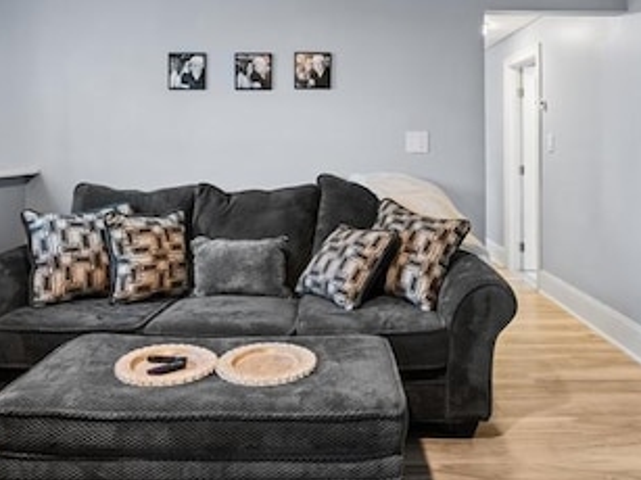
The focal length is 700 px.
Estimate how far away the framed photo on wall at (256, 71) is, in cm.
422.3
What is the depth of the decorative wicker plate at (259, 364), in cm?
243.0
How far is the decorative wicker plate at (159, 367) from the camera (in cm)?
239.3
